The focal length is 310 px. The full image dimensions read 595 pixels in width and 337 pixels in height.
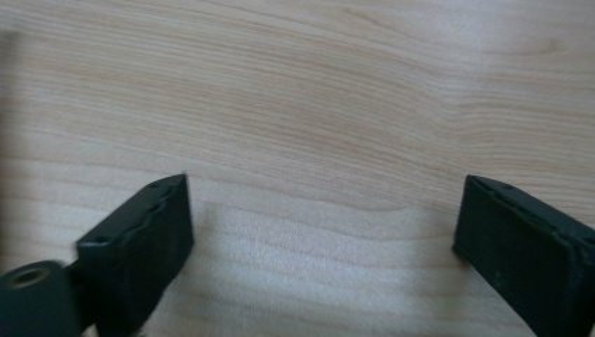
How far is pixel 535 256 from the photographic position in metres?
0.062

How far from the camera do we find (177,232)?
0.252 ft

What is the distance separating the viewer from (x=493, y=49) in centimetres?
13.7

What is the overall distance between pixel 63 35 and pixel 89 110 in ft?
0.158

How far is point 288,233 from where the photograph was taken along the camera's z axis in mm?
100

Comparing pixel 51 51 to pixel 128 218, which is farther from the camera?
pixel 51 51

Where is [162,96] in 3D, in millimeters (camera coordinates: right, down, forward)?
(-55, -29, 124)

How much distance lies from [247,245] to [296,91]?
0.064m

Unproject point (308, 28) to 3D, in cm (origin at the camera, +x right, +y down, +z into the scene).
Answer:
(0.5, -6.5, 14.2)

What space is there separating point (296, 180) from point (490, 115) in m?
0.082

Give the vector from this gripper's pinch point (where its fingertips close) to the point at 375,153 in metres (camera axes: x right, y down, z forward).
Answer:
(0.020, -0.012, 0.001)

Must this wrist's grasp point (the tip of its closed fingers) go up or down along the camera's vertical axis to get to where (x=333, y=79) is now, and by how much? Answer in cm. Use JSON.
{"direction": "up", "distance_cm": 4.4}

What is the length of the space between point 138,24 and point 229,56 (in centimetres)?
5.0

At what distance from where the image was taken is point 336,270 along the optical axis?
95 mm

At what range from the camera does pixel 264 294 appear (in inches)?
3.62

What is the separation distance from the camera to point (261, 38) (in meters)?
0.139

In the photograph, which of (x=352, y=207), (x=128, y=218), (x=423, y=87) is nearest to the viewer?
(x=128, y=218)

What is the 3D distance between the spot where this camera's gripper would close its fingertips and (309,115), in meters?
0.029

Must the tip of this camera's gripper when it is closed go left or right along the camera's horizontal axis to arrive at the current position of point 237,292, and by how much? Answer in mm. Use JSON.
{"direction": "left", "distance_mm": 27}

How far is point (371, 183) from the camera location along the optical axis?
0.108m

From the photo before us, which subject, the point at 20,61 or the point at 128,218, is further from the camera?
the point at 20,61

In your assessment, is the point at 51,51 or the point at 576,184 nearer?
the point at 576,184

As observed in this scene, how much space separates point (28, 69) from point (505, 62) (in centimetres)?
20.8

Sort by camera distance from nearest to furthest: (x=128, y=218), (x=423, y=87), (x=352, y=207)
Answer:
(x=128, y=218) → (x=352, y=207) → (x=423, y=87)

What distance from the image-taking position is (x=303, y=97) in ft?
0.408

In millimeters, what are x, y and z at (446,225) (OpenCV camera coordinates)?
(50, 19, 102)

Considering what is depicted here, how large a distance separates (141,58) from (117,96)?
22 mm
